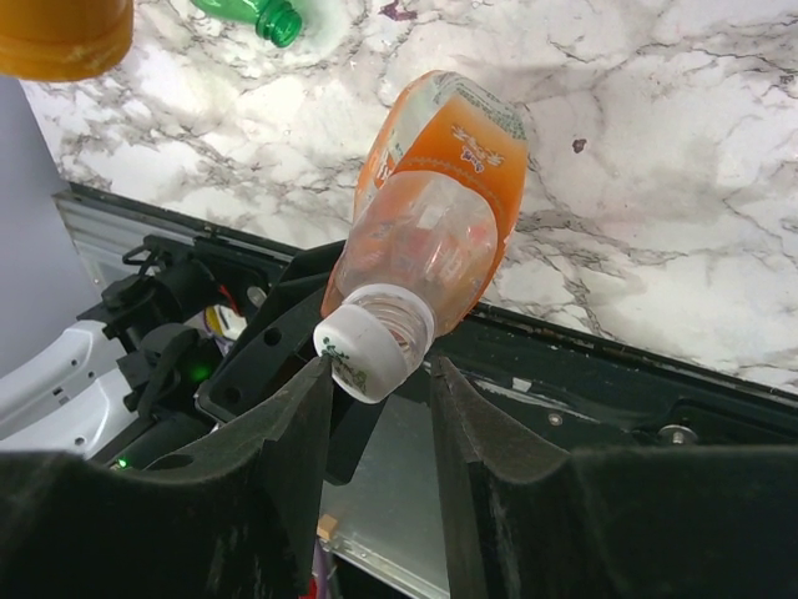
> distance from fingertips to the cap in millimeters? Digits only.
9
> how far to the orange bottle at (x=439, y=192) from the fingertips
(in millimeters) Digits only.
63
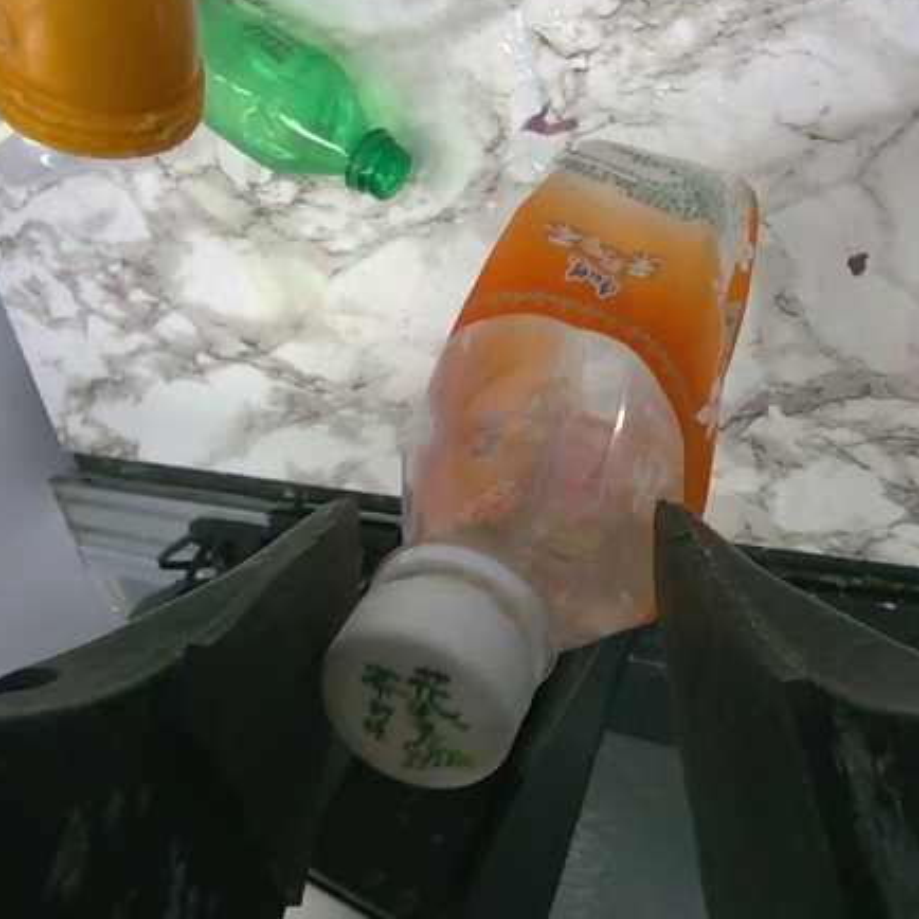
> distance from fingertips to the orange bottle at (x=87, y=41) in millimeters? Digits only.
99
> how far to the slim green bottle at (x=284, y=104) from the fingertips
(in millimeters) Digits only.
299
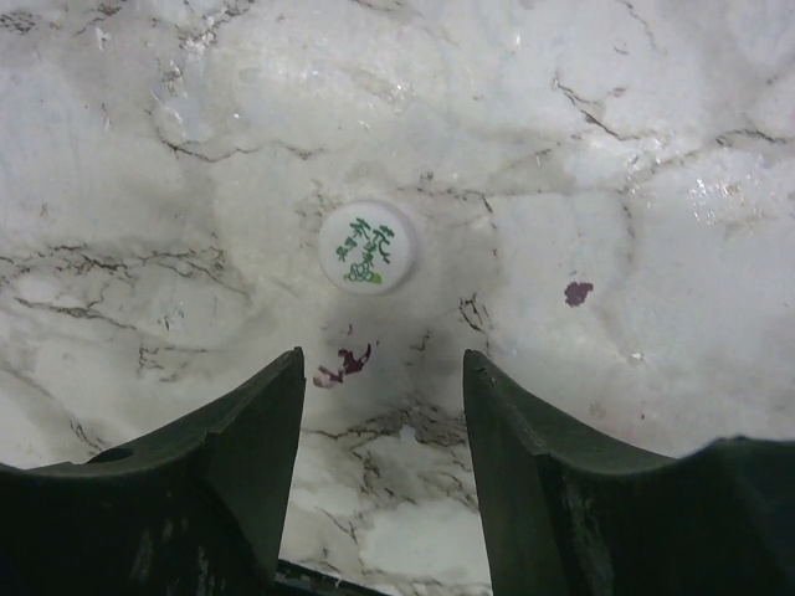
> distance from fingertips to the white bottle cap in millimeters? Digits only.
42
> how far to the marble from the fingertips
(in millimeters) Digits only.
88
